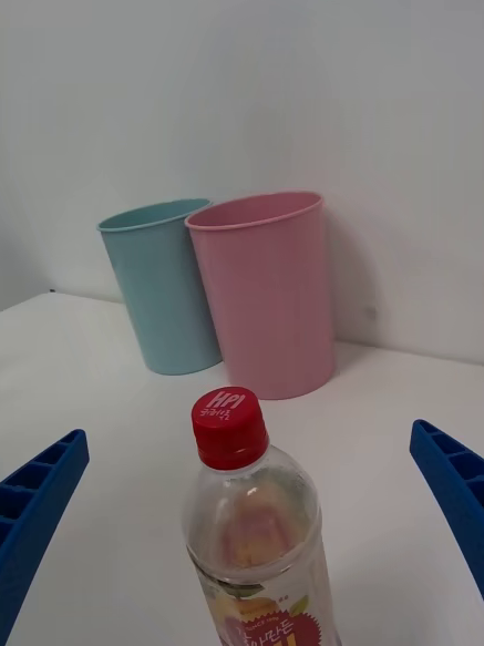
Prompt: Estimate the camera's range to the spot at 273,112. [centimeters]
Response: 53.0 centimeters

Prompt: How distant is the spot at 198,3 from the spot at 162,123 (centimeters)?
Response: 16.7 centimeters

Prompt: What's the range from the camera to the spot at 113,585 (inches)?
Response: 13.8 inches

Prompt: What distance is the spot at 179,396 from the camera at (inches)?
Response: 22.9 inches

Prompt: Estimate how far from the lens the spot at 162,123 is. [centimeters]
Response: 64.4 centimeters

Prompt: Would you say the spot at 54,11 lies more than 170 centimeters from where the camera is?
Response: no

